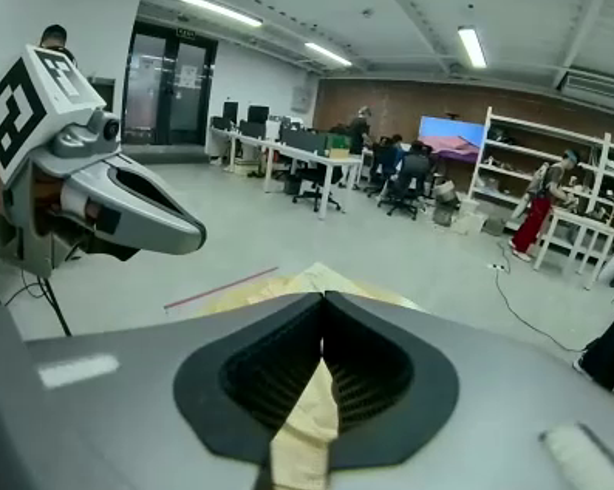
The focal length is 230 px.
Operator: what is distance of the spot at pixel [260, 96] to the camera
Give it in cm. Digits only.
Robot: 481.3
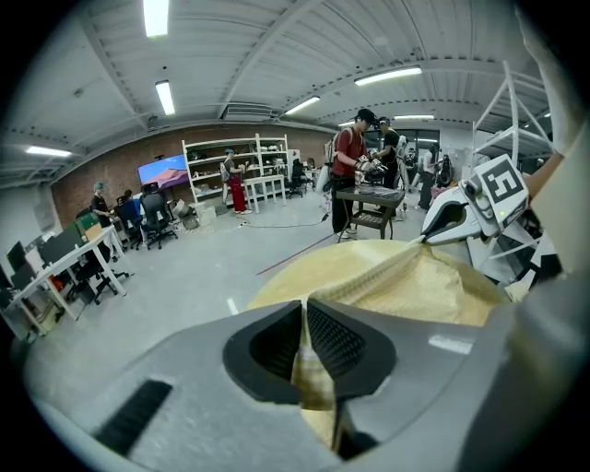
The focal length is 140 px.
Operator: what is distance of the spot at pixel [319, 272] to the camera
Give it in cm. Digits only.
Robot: 30.0
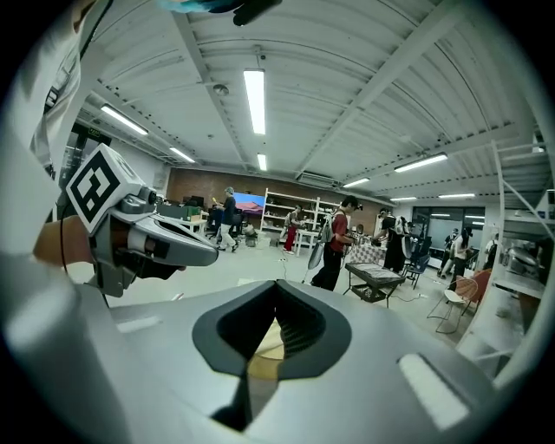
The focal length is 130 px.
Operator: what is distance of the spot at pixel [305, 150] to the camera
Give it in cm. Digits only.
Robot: 311.4
